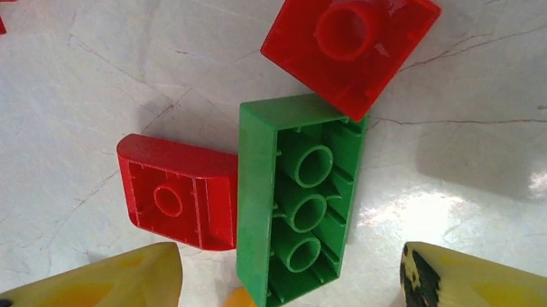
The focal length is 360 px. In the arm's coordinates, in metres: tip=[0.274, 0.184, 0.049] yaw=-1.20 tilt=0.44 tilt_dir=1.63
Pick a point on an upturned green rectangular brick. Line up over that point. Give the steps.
Upturned green rectangular brick: at (298, 198)
Going straight down, the gripper lands at: (313, 224)
Error right in the image ≈ -0.002 m
Error up in the image ≈ 0.011 m
Image right, in the arm's axes = (cos(yaw), sin(yaw)) = (cos(-1.20), sin(-1.20)) = (0.362, -0.932)
Image up, in the arm's axes = (-sin(yaw), cos(yaw)) = (0.932, 0.362)
Move = error right × image right + error up × image up = -0.002 × (0.362, -0.932) + 0.011 × (0.932, 0.362) = (0.010, 0.006) m
New position = tip + move = (0.274, 0.184) + (0.010, 0.006) = (0.284, 0.190) m
Length of the move = √(0.010² + 0.006²) = 0.012 m
Lined up to begin with (within 0.02 m)? 0.012 < 0.02, so yes
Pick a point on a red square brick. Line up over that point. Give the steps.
Red square brick: at (350, 26)
Going straight down, the gripper lands at: (313, 224)
Error right in the image ≈ 0.010 m
Error up in the image ≈ 0.058 m
Image right, in the arm's axes = (cos(yaw), sin(yaw)) = (cos(-1.20), sin(-1.20)) = (0.362, -0.932)
Image up, in the arm's axes = (-sin(yaw), cos(yaw)) = (0.932, 0.362)
Move = error right × image right + error up × image up = 0.010 × (0.362, -0.932) + 0.058 × (0.932, 0.362) = (0.058, 0.012) m
New position = tip + move = (0.274, 0.184) + (0.058, 0.012) = (0.332, 0.196) m
Length of the move = √(0.058² + 0.012²) = 0.059 m
Lined up to begin with (within 0.02 m)? 0.059 ≥ 0.02, so no
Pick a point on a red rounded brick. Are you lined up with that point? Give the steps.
Red rounded brick: at (176, 193)
Going straight down, the gripper lands at: (313, 224)
Error right in the image ≈ -0.051 m
Error up in the image ≈ 0.001 m
Image right, in the arm's axes = (cos(yaw), sin(yaw)) = (cos(-1.20), sin(-1.20)) = (0.362, -0.932)
Image up, in the arm's axes = (-sin(yaw), cos(yaw)) = (0.932, 0.362)
Move = error right × image right + error up × image up = -0.051 × (0.362, -0.932) + 0.001 × (0.932, 0.362) = (-0.018, 0.048) m
New position = tip + move = (0.274, 0.184) + (-0.018, 0.048) = (0.256, 0.232) m
Length of the move = √((-0.018)² + 0.048²) = 0.051 m
Lined up (within 0.02 m)? 0.051 ≥ 0.02, so no
